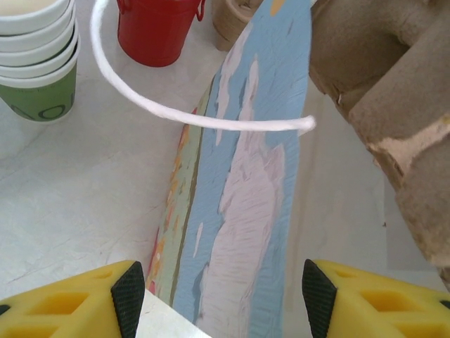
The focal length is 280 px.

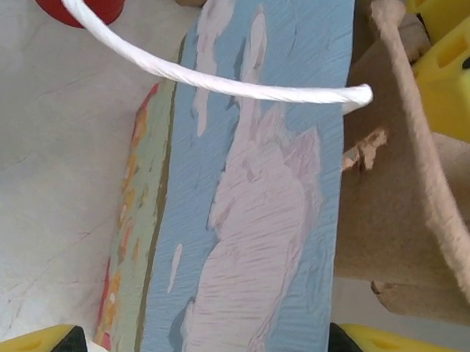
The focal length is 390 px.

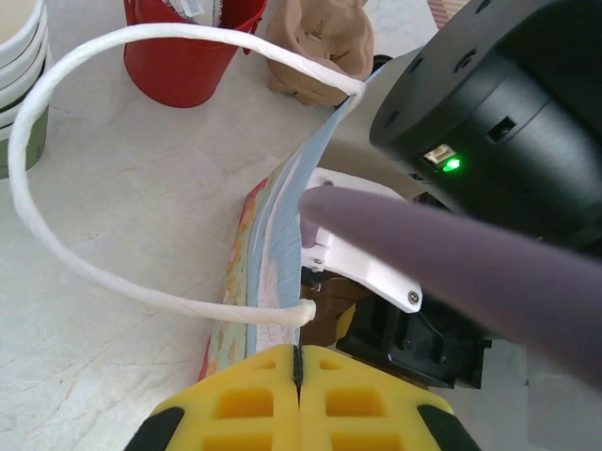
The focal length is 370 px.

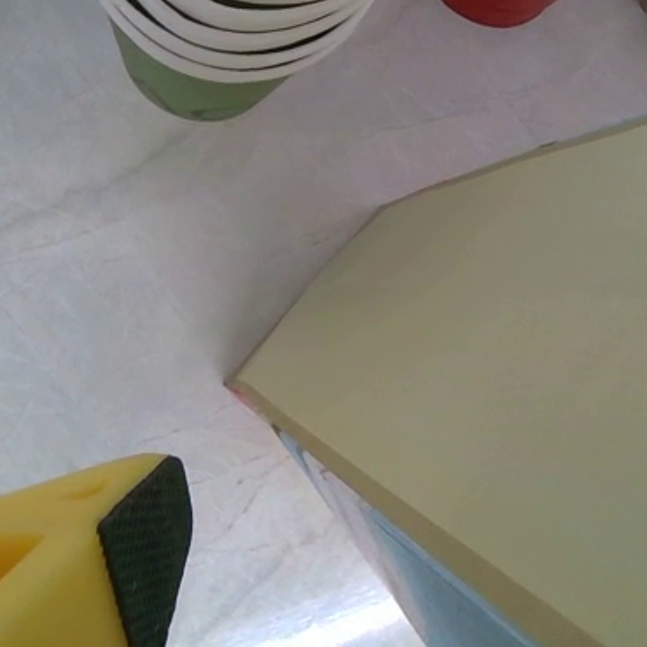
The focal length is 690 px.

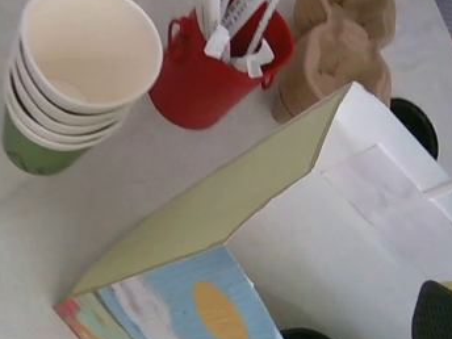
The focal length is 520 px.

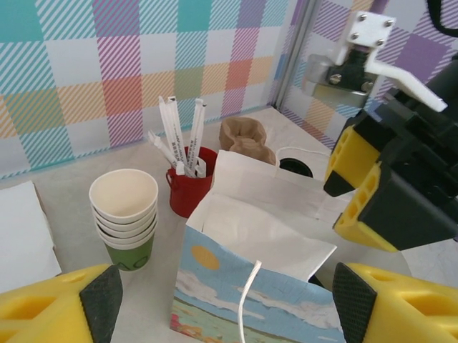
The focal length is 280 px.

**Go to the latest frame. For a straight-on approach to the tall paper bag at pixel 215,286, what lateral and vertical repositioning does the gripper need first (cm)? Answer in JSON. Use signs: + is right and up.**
{"right_cm": -0.9, "up_cm": -14.9}

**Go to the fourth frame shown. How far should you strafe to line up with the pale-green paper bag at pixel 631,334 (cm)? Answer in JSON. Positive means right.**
{"right_cm": 3.4}

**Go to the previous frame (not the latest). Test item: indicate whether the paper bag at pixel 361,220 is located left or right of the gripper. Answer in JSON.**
{"value": "right"}

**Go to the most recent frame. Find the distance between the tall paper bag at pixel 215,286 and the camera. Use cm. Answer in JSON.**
{"value_cm": 27.5}

